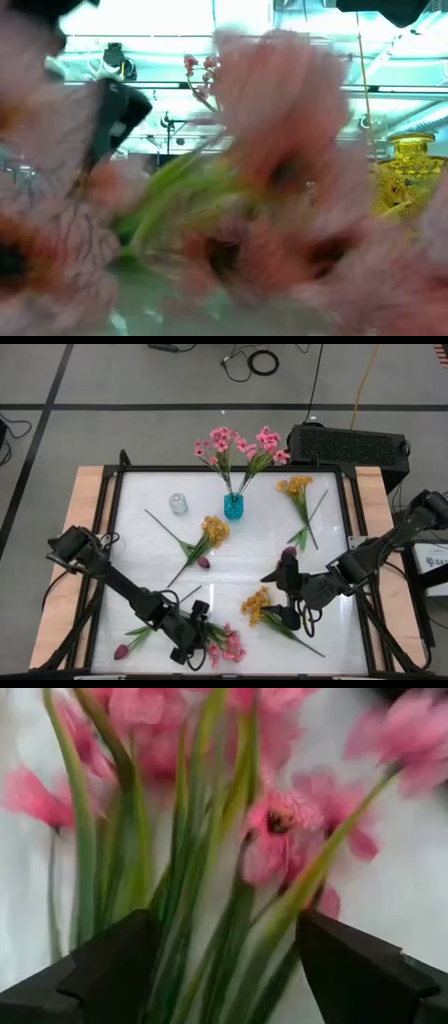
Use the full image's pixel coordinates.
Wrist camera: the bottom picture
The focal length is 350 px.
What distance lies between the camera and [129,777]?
0.126 m

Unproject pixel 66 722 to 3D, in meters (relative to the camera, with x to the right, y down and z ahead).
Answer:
(-0.060, -0.051, 0.131)

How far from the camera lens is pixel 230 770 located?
0.130 meters

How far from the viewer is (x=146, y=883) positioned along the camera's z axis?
0.380 feet

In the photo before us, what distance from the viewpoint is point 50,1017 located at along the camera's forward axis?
45 millimetres

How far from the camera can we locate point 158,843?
121 mm

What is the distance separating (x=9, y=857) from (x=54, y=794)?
0.094 ft

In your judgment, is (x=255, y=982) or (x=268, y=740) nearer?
(x=255, y=982)

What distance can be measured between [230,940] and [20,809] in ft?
0.278

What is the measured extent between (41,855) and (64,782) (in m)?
0.030

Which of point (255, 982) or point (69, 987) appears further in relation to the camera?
point (255, 982)

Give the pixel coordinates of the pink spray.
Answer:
[259,835]

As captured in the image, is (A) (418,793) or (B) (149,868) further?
(A) (418,793)

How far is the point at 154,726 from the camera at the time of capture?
0.128m

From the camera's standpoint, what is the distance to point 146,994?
0.328 feet

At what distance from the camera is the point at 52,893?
0.116 meters

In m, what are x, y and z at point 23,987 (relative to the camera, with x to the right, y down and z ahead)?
(-0.036, 0.024, 0.059)
